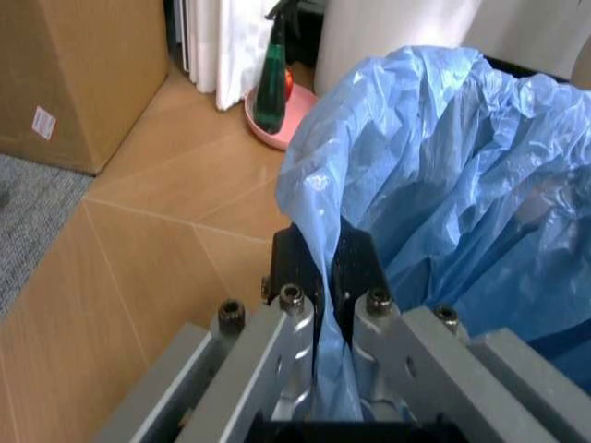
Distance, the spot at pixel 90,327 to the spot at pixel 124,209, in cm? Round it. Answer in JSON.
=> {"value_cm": 18}
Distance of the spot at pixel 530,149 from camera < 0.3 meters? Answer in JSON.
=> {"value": true}
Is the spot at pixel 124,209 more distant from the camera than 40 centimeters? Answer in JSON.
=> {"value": true}
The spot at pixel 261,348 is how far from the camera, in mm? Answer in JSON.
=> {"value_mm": 74}
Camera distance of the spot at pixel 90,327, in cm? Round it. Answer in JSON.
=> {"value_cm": 43}
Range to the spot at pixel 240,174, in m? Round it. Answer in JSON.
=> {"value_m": 0.64}
